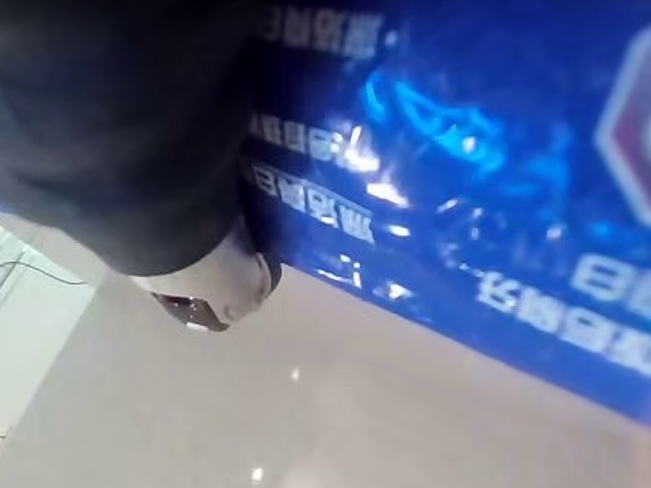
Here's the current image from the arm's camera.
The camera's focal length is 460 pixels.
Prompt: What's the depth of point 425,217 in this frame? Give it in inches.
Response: It's 2.8 inches away.

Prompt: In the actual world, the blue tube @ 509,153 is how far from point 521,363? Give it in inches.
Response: 1.5 inches

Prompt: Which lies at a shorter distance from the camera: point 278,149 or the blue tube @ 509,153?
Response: The blue tube @ 509,153.

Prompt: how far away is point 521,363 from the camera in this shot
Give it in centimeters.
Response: The camera is 8.1 centimeters from point 521,363.

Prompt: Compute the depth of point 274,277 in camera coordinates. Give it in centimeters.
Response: Looks like 11.7 centimeters.

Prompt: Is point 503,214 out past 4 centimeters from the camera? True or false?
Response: True

